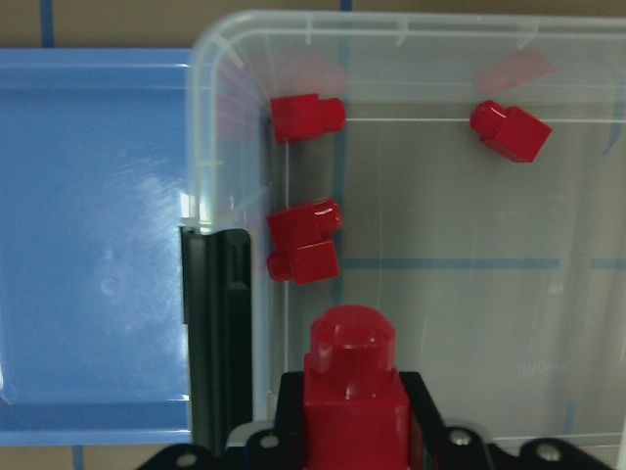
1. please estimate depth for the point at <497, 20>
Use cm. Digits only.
21.7
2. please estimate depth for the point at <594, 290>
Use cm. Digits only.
42.3
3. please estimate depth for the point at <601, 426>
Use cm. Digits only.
45.0
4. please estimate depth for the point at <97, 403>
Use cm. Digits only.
42.3
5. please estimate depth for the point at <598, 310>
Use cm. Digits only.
42.7
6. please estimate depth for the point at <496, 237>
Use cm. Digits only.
41.0
